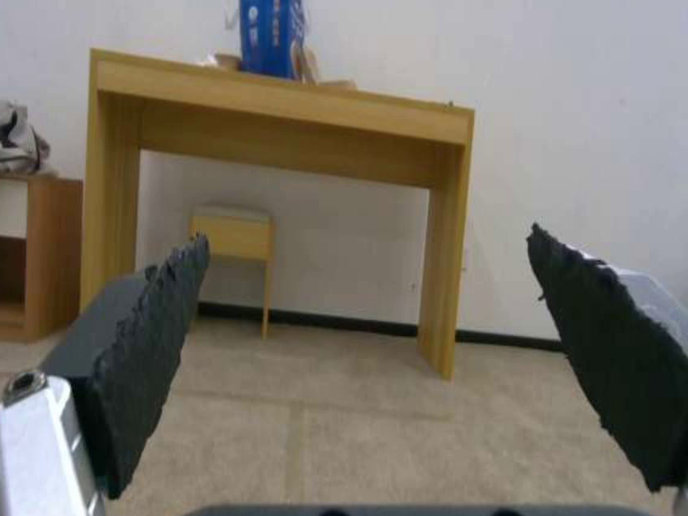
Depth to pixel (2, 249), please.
1.60 m.
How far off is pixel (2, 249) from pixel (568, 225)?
2.59 m.
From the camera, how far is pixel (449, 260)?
1.56 m.
